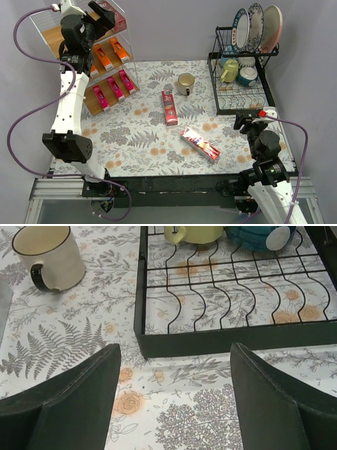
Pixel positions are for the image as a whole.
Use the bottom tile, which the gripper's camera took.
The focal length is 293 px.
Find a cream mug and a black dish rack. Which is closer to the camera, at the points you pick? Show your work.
Cream mug: at (51, 254), depth ≈ 41.9 cm
Black dish rack: at (251, 333), depth ≈ 33.6 cm
Compare the depths: 33.6 < 41.9
Closer to the camera: black dish rack
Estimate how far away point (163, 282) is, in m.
0.472
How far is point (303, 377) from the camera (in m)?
0.363
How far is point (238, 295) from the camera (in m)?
0.443
